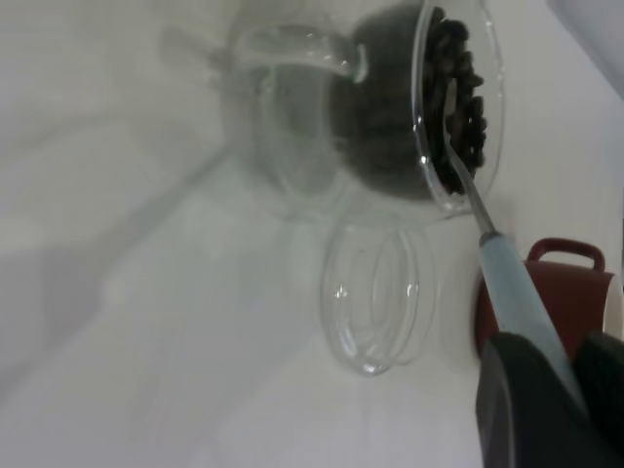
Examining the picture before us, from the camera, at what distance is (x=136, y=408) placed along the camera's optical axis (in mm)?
207

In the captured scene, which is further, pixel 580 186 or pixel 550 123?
pixel 580 186

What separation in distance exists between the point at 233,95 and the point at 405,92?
0.07m

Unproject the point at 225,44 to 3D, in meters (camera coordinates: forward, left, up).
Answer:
(0.233, 0.036, 0.077)

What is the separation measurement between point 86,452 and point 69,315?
0.149ft

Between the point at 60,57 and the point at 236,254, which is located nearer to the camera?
the point at 60,57

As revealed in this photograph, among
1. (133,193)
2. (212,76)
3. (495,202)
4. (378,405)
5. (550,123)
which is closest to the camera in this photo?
(133,193)

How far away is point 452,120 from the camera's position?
0.758 ft

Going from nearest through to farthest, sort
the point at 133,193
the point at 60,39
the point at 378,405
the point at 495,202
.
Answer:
the point at 60,39
the point at 133,193
the point at 378,405
the point at 495,202

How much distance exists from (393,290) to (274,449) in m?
0.12

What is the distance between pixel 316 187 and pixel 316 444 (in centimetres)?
12.5

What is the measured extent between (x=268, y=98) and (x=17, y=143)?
0.11m

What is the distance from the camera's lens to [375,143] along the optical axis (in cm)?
22.1

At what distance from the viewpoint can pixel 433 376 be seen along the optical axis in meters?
0.39

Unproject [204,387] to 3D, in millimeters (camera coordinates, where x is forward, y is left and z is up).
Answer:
(232, 44, -57)

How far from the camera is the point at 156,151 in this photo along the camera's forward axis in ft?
0.69

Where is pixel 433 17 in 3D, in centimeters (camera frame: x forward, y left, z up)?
(21.5, -4.1, 8.0)

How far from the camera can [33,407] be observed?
0.18m

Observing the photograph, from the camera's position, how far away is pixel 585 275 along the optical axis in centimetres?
42.2

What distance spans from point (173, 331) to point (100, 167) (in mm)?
65

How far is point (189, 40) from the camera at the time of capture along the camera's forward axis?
21.9 cm

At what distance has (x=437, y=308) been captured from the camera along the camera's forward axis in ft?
1.30

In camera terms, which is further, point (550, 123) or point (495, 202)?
point (550, 123)
